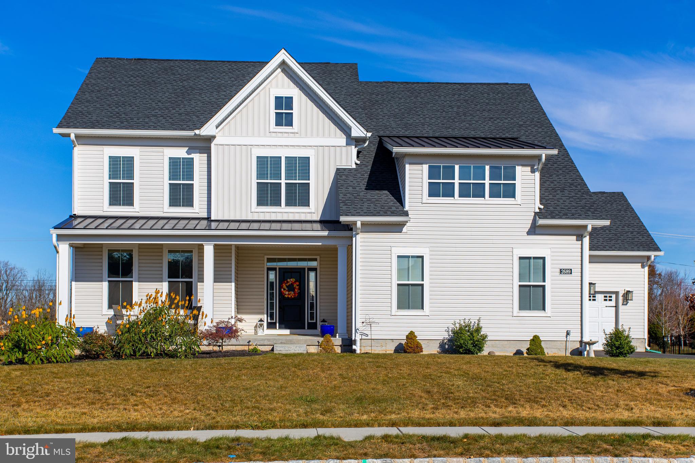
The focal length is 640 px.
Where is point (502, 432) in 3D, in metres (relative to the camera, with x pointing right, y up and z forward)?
(2.44, -3.16, 10.05)

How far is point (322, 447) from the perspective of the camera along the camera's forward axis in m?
8.89

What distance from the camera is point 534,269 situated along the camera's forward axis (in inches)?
760

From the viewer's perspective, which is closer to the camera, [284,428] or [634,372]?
[284,428]

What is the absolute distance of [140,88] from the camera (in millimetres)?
22875

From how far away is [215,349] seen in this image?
1839 cm

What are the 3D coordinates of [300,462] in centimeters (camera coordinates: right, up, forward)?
(-60, -293, 809)

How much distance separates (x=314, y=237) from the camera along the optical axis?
64.2 feet

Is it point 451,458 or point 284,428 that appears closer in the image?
point 451,458

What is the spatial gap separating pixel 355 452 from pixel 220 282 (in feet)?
41.9

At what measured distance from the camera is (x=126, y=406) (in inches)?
465

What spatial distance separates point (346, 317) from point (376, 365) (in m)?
5.29

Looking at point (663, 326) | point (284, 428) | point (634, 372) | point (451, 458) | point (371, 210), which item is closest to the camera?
point (451, 458)

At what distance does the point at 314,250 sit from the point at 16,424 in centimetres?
1225

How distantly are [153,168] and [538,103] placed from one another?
566 inches

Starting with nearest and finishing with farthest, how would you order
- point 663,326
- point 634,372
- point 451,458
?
point 451,458
point 634,372
point 663,326

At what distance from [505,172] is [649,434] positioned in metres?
10.7

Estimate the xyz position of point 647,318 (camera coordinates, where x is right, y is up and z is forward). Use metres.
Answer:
(11.12, -3.22, 23.70)

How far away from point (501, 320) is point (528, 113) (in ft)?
28.4

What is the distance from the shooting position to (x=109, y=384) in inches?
514

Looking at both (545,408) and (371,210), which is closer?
(545,408)

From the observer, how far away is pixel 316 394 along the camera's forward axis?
12664 mm

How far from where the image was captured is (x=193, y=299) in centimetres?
2053
